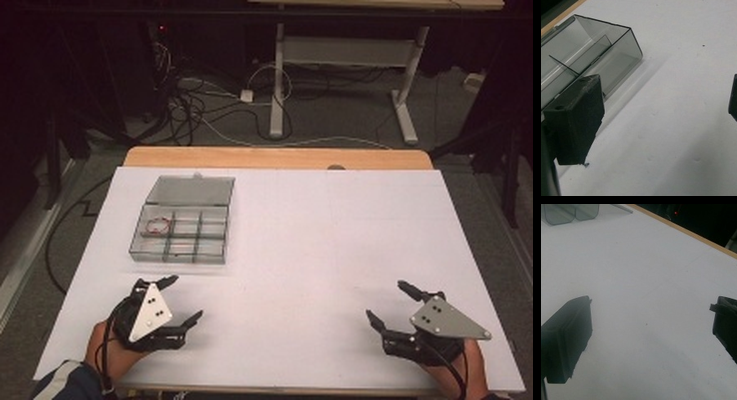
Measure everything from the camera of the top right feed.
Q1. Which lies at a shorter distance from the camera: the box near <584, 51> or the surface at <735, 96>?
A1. surface at <735, 96>

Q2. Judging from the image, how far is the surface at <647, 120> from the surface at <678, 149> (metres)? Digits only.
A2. 0.039

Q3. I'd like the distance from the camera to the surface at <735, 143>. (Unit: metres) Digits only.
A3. 0.120

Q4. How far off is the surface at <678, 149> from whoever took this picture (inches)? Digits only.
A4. 5.3

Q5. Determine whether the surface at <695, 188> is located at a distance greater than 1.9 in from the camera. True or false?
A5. true

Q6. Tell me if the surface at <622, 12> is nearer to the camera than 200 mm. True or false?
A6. false

